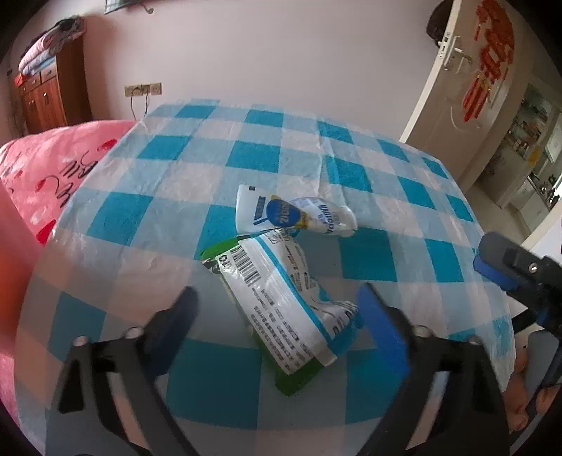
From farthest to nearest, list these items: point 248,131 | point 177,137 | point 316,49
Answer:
point 316,49 > point 248,131 > point 177,137

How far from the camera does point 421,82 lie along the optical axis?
90.3 centimetres

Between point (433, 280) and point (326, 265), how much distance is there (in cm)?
12.2

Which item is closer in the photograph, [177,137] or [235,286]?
[235,286]

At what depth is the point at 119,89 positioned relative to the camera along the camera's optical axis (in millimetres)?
1040

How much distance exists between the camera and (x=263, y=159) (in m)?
0.234

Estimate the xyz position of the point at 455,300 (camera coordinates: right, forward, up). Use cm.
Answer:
(18.8, 16.2, -7.6)

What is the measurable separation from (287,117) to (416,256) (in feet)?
0.910

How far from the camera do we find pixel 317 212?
0.489 ft

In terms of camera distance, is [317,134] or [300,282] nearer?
[300,282]

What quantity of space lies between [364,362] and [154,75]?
1702 millimetres

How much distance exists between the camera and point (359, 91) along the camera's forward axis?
3.482ft

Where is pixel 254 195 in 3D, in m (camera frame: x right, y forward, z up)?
(-0.015, 0.141, 0.023)

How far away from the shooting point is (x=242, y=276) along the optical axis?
0.120 m

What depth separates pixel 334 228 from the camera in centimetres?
14.8

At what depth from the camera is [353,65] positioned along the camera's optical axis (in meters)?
0.936

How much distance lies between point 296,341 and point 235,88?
1.417 metres

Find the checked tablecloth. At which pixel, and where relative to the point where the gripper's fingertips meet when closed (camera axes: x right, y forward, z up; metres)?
(267, 154), offset (-0.012, 0.111, 0.122)
